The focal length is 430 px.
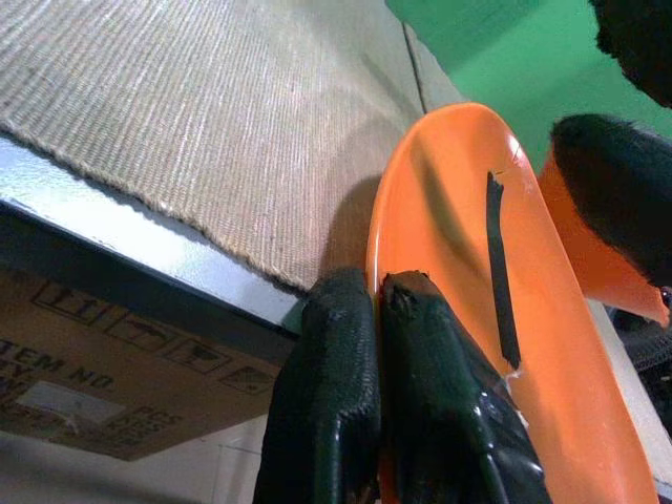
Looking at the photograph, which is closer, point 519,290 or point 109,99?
point 109,99

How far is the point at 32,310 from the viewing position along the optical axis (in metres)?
0.355

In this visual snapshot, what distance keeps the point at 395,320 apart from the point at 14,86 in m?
0.075

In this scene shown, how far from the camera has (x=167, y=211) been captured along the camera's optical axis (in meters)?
0.083

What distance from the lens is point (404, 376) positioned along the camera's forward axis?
0.066 m

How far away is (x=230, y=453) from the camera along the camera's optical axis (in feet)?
2.585

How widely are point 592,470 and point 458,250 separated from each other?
0.376 ft

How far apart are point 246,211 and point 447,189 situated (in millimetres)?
95

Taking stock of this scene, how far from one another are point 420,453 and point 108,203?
66 millimetres

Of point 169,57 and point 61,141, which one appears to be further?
point 169,57

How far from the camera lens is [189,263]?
0.082 m

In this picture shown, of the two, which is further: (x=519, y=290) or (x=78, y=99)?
(x=519, y=290)

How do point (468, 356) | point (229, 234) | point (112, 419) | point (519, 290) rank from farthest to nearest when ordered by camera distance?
point (112, 419) → point (519, 290) → point (229, 234) → point (468, 356)

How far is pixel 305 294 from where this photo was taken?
0.324ft

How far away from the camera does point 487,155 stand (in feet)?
0.659

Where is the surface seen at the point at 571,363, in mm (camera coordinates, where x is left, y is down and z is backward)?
(-111, 54, -205)

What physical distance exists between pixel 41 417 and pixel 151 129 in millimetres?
630

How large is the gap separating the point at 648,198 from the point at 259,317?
0.287ft

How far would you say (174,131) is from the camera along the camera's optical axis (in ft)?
0.303

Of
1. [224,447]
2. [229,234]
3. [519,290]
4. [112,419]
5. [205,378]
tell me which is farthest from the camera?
[224,447]

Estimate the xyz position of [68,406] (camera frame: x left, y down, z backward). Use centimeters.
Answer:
(33.0, 18.8, -51.7)

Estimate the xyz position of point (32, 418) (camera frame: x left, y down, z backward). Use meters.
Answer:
(0.404, 0.218, -0.557)

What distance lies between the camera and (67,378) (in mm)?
456
